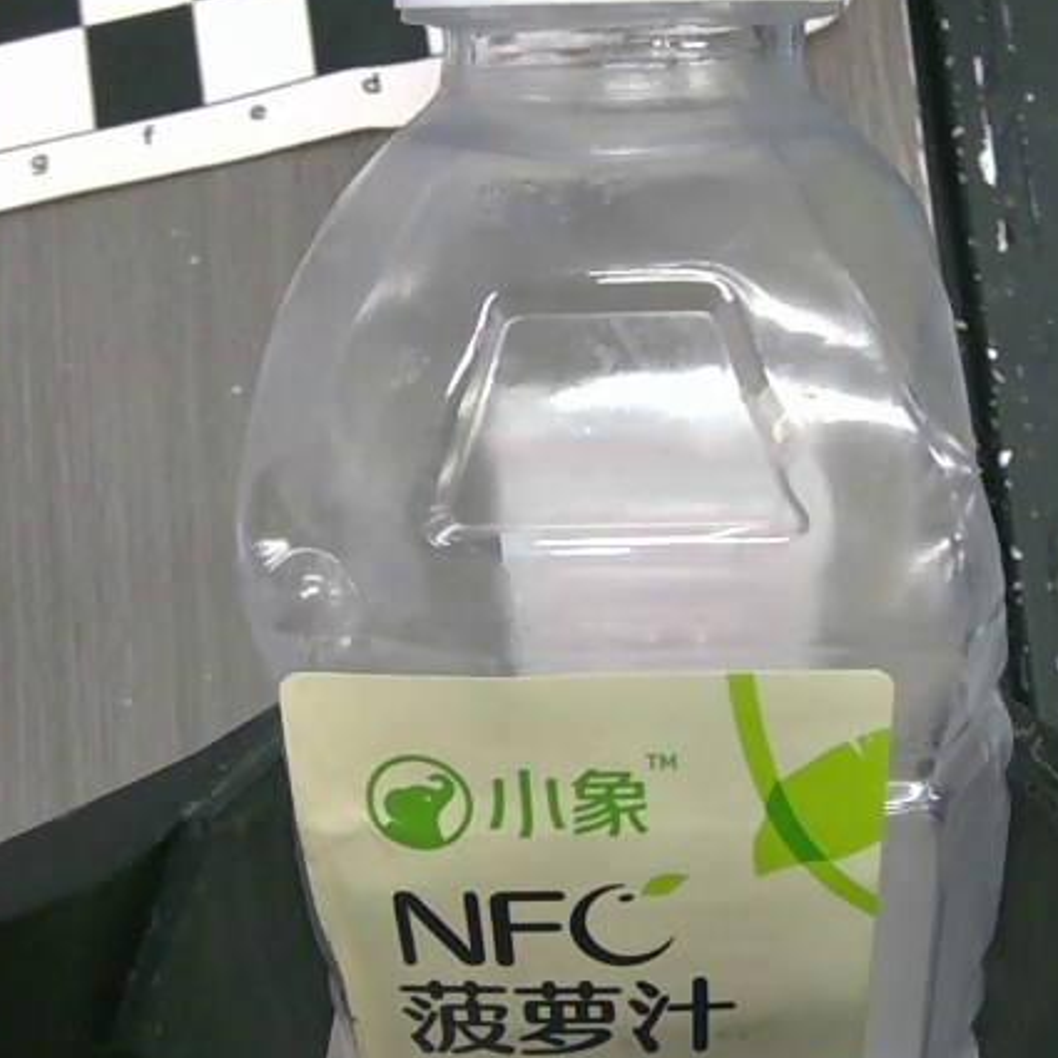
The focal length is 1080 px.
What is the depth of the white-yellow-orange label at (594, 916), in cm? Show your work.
Real size ≈ 5.0 cm
Opposite edges: (319, 916), (872, 916)
Apparent size = 872 − 319 = 553 px
Depth = focal length × real size / apparent size = 1080 × 5.0 / 553 = 9.8 cm
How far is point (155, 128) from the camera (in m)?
0.34
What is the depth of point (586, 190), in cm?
8.8
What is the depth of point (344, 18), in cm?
33.8
